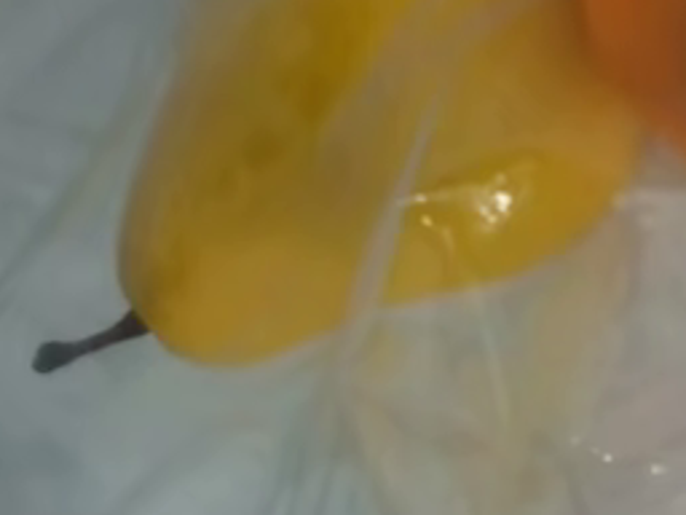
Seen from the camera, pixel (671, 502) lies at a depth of 0.231 meters.
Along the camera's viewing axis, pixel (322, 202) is 0.237 meters out.
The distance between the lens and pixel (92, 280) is 0.286 meters.
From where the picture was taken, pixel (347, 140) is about 0.236 meters away.
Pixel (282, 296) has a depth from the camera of 0.242 meters.
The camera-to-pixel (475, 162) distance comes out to 0.234 meters.
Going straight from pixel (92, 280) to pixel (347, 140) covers 0.071 meters.
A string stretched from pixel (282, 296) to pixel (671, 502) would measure 0.063 meters.
